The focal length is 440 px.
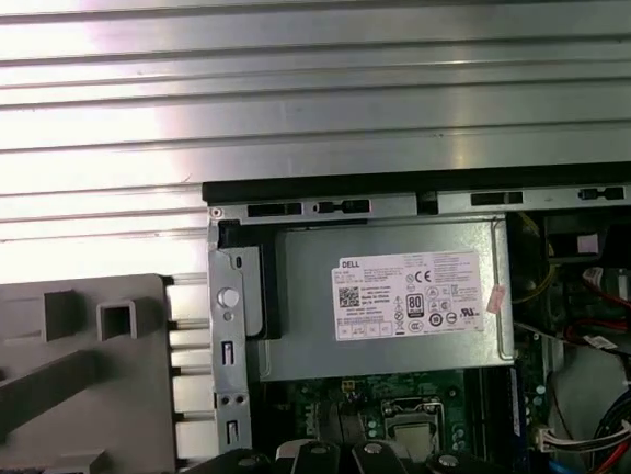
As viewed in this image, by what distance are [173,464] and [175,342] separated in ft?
0.338

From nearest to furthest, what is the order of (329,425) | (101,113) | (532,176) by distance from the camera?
(532,176) < (329,425) < (101,113)

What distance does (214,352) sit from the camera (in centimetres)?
20.7

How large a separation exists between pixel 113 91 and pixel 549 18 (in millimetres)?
399

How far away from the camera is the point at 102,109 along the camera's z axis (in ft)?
1.253

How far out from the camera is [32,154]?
37.8 centimetres

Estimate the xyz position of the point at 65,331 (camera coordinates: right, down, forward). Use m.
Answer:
(-0.206, 0.078, 0.350)

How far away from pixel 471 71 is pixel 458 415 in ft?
0.991

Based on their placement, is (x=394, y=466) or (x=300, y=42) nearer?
(x=394, y=466)

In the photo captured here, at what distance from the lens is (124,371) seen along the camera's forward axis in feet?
1.194

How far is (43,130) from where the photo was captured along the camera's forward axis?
0.380 m

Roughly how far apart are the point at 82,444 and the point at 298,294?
0.904ft

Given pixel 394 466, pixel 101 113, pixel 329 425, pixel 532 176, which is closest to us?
pixel 394 466

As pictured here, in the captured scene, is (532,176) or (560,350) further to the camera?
(560,350)

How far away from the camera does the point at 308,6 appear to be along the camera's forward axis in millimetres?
392

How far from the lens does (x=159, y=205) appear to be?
0.378 meters

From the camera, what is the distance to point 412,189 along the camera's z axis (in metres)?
0.217

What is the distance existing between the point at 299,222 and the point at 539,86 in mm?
307

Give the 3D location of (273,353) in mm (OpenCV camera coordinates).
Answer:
(-22, 60, 221)

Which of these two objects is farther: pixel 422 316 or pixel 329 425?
pixel 329 425

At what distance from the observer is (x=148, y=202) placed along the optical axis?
37.8 centimetres

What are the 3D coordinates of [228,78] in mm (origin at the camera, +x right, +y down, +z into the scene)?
(-77, -140, 387)

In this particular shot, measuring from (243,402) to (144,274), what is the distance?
205mm
